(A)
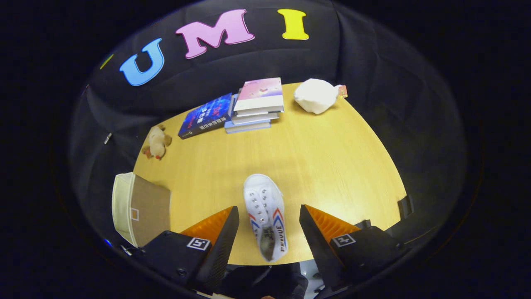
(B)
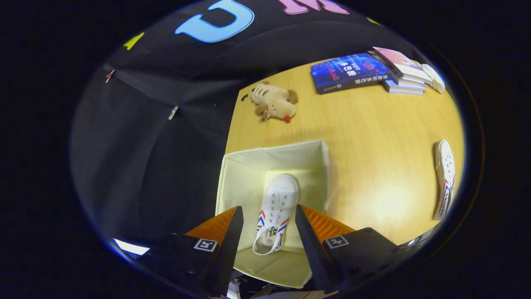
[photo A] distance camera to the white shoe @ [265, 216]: 10 inches
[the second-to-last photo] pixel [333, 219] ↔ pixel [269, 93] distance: 18 inches
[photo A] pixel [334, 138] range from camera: 15 inches
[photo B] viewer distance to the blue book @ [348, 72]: 12 inches
